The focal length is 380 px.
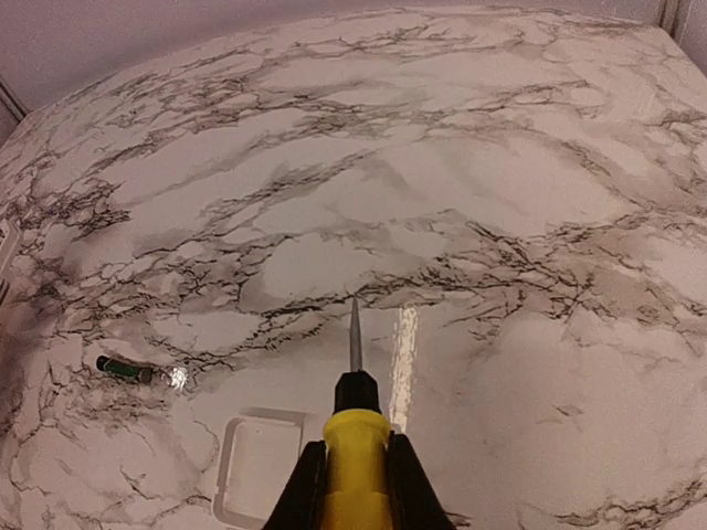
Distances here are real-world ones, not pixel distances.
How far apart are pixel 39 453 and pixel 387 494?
10.14 inches

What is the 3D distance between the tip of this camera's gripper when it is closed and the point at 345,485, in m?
0.019

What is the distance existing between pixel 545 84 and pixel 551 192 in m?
0.126

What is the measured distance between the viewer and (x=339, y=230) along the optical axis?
225 millimetres

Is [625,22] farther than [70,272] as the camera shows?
Yes

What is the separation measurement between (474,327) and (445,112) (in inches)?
6.64

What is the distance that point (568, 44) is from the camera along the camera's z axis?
0.296m

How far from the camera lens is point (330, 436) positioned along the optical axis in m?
0.092

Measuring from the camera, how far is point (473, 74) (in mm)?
286

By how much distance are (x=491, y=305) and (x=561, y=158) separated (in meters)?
0.123

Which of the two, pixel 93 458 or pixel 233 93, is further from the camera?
pixel 233 93

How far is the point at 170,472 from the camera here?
0.166 m

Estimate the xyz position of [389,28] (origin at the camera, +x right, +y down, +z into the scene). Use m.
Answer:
(0.049, -0.255, 0.360)

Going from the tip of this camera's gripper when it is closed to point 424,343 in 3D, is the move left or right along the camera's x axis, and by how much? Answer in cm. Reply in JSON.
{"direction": "right", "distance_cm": 3.6}

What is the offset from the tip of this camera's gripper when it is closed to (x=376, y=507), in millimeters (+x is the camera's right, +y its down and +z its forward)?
(4, 1, -25)

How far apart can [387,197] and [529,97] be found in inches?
6.04

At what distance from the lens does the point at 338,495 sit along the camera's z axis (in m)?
0.072

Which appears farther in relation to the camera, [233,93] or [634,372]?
[233,93]

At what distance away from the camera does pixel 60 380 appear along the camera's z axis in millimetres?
208

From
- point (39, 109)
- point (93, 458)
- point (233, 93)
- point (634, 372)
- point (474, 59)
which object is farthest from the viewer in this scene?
point (39, 109)

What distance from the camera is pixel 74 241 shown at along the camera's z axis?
28.2 cm

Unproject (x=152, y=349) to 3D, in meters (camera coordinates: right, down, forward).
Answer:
(-0.116, 0.053, 0.207)

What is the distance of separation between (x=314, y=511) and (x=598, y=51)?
0.430 m

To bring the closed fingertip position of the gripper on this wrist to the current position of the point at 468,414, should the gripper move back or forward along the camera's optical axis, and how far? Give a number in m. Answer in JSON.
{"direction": "forward", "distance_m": 0.063}

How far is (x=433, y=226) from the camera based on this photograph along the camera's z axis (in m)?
0.213

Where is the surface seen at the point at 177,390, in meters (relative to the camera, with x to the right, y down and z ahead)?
(-0.093, 0.071, 0.190)

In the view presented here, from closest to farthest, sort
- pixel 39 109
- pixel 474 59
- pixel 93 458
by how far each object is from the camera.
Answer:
pixel 93 458
pixel 474 59
pixel 39 109
